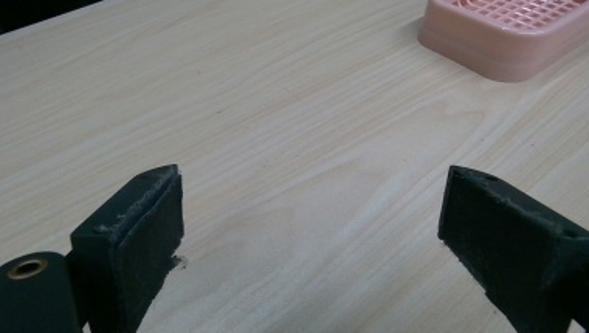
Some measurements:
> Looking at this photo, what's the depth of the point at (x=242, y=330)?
approx. 13.8 cm
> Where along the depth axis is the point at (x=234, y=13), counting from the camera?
approx. 31.0 cm
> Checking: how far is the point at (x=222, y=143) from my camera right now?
approx. 20.6 cm
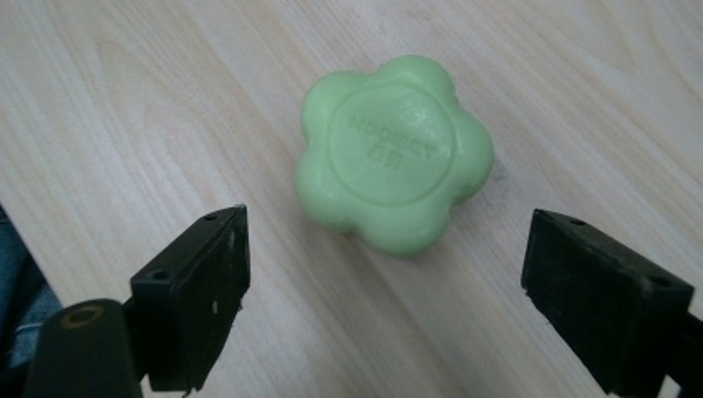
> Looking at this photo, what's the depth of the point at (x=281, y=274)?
approx. 14.1 cm
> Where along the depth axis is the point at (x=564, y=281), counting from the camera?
approx. 7.9 cm
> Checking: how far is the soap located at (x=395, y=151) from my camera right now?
approx. 10.9 cm
